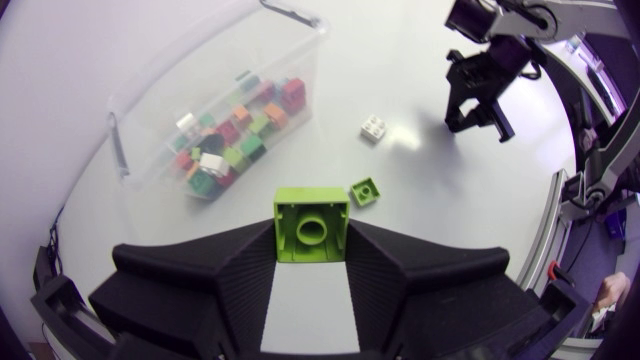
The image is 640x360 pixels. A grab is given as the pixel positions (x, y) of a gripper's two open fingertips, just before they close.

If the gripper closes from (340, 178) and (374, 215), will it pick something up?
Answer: Yes

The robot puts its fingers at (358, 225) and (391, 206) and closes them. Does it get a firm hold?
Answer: No

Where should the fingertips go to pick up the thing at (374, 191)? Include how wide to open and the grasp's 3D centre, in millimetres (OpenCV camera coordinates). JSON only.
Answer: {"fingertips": [[346, 202], [380, 186]], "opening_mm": 54, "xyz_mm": [75, 44, 311]}

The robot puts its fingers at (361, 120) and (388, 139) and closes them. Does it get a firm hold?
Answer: Yes

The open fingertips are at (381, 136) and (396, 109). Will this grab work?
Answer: No

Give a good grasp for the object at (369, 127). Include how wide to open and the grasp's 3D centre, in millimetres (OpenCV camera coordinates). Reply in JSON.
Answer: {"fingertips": [[360, 121], [387, 140]], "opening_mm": 53, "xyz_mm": [101, -51, 349]}

